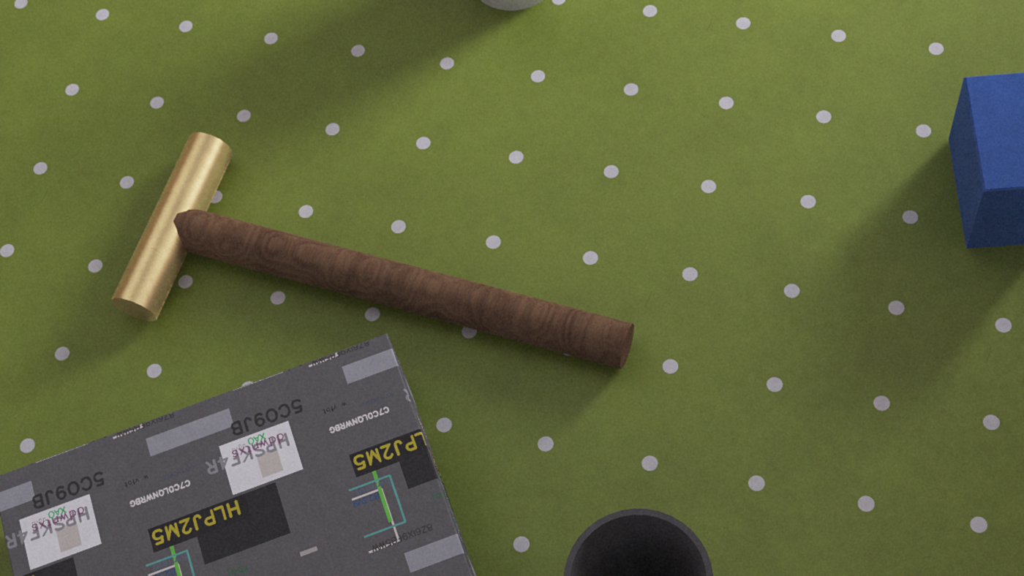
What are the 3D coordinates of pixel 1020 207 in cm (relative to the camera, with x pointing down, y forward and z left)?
(-4.1, 85.1, -26.3)

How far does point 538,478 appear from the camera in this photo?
861mm

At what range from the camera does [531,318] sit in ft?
2.867

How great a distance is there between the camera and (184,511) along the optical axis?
2.656 ft

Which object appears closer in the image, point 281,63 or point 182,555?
point 182,555

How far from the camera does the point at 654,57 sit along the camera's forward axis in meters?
0.967

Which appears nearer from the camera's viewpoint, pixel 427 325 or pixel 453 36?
pixel 427 325

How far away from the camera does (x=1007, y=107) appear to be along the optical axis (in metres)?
0.853

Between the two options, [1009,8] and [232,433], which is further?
[1009,8]

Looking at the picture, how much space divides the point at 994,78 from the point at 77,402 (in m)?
0.524

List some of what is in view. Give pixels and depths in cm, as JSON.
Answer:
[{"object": "hammer", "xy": [339, 270], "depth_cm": 90.0}]

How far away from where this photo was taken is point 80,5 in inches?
40.54

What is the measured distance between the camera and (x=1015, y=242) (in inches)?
34.85

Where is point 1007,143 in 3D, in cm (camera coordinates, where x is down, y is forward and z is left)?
(-7.4, 84.4, -25.4)

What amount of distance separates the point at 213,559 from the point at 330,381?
105 mm

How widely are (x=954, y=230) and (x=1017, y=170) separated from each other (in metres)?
0.069

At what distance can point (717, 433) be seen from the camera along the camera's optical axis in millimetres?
861

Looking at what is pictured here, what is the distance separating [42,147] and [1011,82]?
0.557 metres
